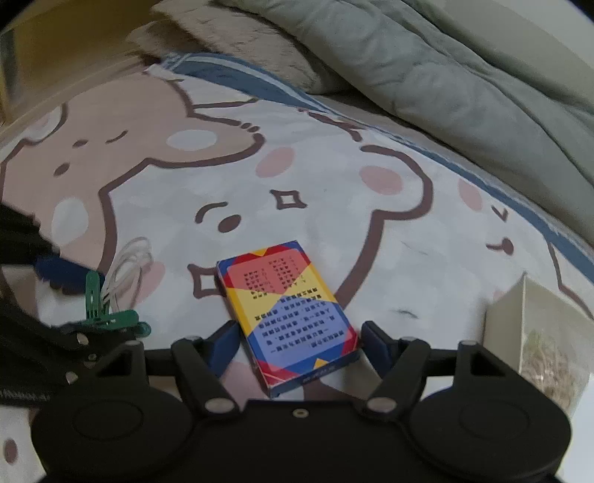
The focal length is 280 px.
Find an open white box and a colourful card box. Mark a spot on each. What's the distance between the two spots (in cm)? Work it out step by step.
Open white box: pixel (520, 316), depth: about 13.6 cm
Colourful card box: pixel (286, 297), depth: about 14.8 cm
Difference in the image plane: about 15.1 cm
Depth difference = 14.8 - 13.6 = 1.2 cm
Total distance = sqrt(difference in the image plane^2 + depth difference^2) = sqrt(15.1^2 + 1.2^2) = 15.1 cm
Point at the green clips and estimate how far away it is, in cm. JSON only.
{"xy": [100, 312], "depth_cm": 13.9}
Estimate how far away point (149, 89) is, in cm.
33.6
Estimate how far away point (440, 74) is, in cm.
36.7
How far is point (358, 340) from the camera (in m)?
0.140
